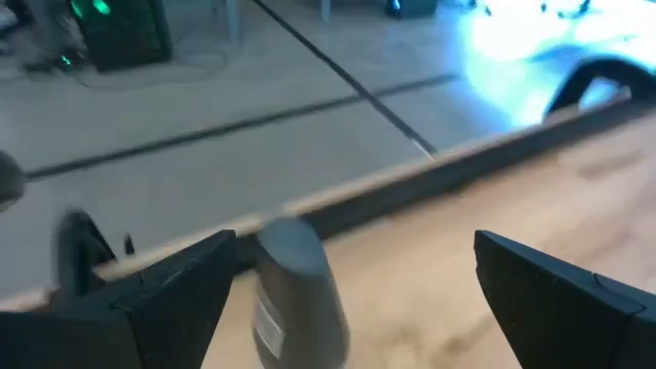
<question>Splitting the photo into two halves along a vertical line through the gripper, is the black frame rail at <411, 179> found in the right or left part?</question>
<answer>right</answer>
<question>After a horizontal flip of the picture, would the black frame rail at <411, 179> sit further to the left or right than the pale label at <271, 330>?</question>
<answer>left</answer>
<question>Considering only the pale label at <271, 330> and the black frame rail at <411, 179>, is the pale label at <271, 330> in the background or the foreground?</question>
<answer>the foreground</answer>
